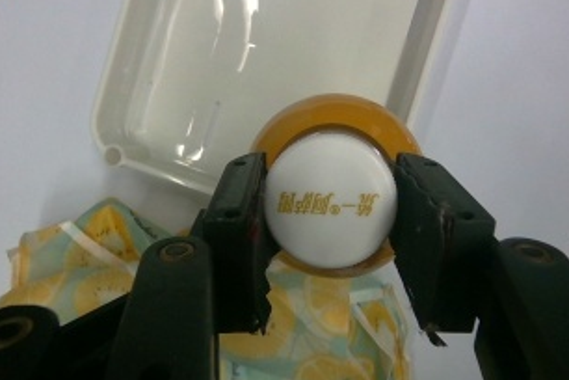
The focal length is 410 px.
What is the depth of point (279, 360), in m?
0.232
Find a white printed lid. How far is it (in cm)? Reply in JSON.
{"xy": [330, 196], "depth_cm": 9.5}
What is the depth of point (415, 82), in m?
0.285
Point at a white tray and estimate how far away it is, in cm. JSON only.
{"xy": [257, 28], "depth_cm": 29.3}
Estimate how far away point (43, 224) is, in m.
0.322
